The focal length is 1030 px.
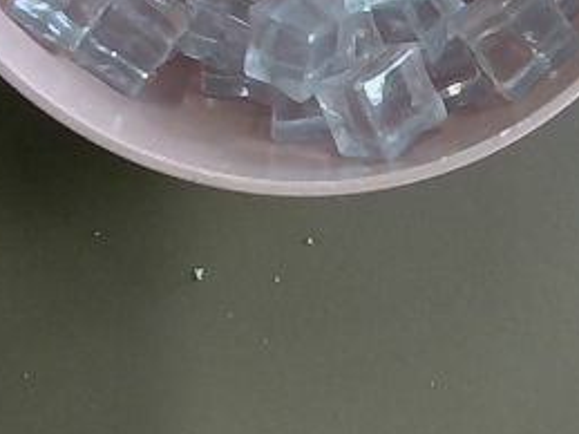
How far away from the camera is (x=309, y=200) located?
34.0cm

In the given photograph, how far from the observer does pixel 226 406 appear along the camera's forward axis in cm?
34.5

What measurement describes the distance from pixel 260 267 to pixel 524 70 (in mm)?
120

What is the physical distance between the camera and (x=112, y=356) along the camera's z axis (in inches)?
13.58

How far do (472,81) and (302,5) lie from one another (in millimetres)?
48

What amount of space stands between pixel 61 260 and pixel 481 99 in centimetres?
15.3

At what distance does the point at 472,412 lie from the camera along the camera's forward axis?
343mm

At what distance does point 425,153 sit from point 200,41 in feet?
0.24

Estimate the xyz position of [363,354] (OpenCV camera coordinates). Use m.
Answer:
(0.025, 0.046, 0.343)

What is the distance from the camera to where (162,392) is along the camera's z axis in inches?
13.60

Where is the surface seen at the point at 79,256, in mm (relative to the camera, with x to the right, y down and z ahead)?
(-68, 13, 343)

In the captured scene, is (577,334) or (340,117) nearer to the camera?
(340,117)

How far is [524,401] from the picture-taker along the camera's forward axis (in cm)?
34.2

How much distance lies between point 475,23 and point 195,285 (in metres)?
0.13

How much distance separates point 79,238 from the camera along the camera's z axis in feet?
1.12

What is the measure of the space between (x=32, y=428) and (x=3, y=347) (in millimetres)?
28

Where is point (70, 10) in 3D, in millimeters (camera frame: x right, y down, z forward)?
(-56, -54, 271)

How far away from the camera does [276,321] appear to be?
0.34 meters

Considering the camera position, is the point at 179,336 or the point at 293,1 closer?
the point at 293,1

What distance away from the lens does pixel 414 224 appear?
1.113ft

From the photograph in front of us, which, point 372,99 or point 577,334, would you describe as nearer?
point 372,99
